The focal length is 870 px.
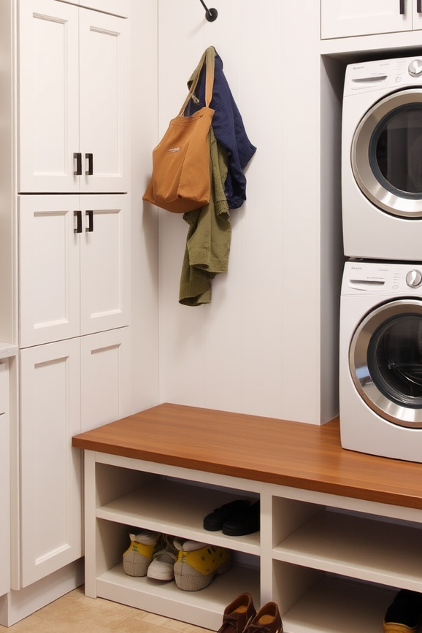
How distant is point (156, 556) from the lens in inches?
123

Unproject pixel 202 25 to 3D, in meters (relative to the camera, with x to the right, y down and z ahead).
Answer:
(-0.03, -1.12, 3.26)

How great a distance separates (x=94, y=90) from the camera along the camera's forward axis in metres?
3.02

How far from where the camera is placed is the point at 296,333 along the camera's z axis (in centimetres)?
319

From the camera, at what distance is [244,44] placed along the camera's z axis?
10.4 ft

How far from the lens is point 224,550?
10.4ft

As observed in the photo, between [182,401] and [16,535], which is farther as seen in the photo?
[182,401]

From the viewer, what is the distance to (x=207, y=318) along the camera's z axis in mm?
3381

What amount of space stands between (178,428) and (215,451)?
0.97 ft

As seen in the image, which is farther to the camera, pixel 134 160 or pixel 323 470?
pixel 134 160

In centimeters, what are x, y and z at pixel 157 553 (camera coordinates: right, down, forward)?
(-19, 83, 314)

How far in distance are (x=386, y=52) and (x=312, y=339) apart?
106 cm

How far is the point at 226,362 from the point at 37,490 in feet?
2.87

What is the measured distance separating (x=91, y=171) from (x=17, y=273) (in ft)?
1.62

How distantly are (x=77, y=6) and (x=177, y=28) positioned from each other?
0.53m

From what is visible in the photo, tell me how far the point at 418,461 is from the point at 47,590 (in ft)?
4.36

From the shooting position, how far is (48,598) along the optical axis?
10.0 ft

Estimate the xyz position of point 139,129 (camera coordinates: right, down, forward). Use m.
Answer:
(-0.27, -0.72, 3.27)

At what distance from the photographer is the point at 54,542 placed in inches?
118

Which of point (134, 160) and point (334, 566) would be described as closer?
point (334, 566)

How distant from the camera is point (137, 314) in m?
3.35
